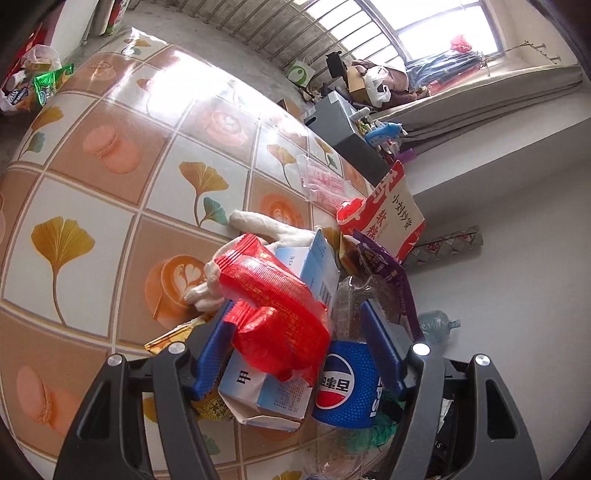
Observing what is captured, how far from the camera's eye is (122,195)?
13.0cm

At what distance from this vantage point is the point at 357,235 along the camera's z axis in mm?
194

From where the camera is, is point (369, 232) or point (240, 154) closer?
point (240, 154)

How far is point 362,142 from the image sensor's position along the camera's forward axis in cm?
93.1

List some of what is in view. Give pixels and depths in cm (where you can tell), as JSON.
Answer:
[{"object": "blue-white box", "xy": [320, 274], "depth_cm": 19.7}, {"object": "tiled table", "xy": [110, 184], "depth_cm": 12.3}, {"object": "clear packet", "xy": [324, 180]}, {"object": "Pepsi bottle", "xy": [348, 383], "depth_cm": 15.9}, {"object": "red wrapper", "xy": [273, 313], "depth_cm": 11.9}, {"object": "white tissue", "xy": [266, 225], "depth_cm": 21.0}]

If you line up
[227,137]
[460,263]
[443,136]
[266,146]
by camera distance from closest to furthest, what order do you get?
[227,137] < [266,146] < [443,136] < [460,263]

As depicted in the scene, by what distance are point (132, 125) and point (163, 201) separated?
88mm

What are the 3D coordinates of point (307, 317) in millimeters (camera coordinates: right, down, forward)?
(7, 41, 132)

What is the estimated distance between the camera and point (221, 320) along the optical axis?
0.095 metres

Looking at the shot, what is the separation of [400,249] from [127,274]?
0.374m

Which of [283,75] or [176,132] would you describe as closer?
[176,132]

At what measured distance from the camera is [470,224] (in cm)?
140.3

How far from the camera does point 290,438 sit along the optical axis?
6.32 inches

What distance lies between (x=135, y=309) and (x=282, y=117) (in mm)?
345

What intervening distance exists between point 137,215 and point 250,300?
0.352 ft

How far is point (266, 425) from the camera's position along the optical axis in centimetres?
11.0

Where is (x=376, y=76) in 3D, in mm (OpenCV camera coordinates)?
(521, -1117, 1086)

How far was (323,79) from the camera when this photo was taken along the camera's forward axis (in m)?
1.682
